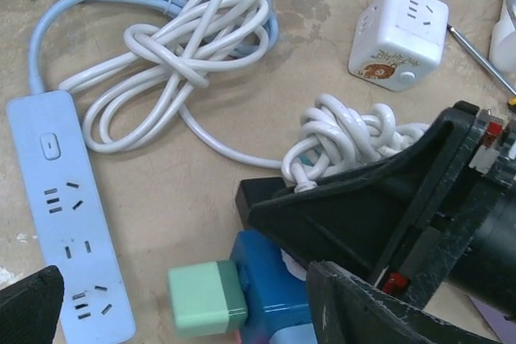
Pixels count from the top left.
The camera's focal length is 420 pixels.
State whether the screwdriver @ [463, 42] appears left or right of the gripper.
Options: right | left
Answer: right
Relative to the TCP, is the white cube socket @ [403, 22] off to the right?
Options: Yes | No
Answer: Yes
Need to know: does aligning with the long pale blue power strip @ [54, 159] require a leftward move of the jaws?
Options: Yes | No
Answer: Yes
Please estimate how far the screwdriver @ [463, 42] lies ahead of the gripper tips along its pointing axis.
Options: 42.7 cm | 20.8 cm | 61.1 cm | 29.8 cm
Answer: 29.8 cm
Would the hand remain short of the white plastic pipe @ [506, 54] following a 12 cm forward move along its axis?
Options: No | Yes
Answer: Yes
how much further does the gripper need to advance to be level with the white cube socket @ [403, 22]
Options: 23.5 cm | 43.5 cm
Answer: 23.5 cm
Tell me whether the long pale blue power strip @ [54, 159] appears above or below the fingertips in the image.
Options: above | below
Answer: above
